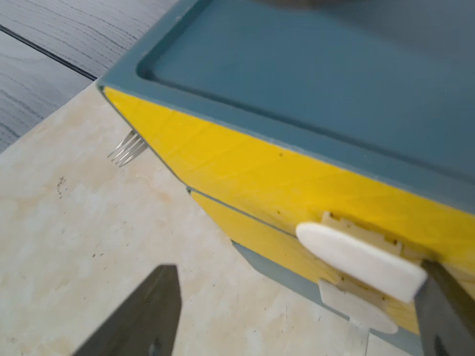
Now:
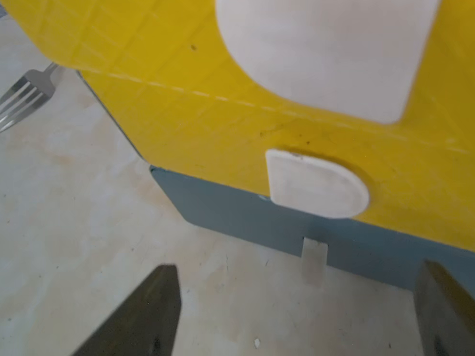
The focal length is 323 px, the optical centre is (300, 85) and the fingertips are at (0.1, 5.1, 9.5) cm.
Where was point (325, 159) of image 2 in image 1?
[362, 299]
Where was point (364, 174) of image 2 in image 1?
[391, 317]
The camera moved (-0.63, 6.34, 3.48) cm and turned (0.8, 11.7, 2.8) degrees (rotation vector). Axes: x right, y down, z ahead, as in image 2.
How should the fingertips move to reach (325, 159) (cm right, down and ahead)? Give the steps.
In image 1: (362, 299)
Lens distortion: small, but non-square pixels can throw off triangulation
Estimated depth ≈ 10.1 cm
Right of the camera = (x - centre x) × depth / focal length = (325 - 300) × 10.1 / 323 = 0.8 cm
Down from the camera = (y - centre y) × depth / focal length = (159 - 85) × 10.1 / 323 = 2.3 cm
From the fingertips = (right, down, depth) - fingertips = (0.8, 2.3, 10.1) - (0.1, 5.1, 9.5) = (0.7, -2.8, 0.6) cm
Between the fingers? no
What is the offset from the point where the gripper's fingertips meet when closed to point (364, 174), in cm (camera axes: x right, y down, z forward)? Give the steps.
In image 1: (391, 317)
Lens distortion: small, but non-square pixels can throw off triangulation
Estimated depth ≈ 10.3 cm
Right of the camera ≈ 2.0 cm
Down from the camera ≈ 2.6 cm
From the fingertips = (right, down, depth) - fingertips = (2.0, 2.6, 10.3) - (0.1, 5.1, 9.5) = (1.9, -2.5, 0.8) cm
Between the fingers? no
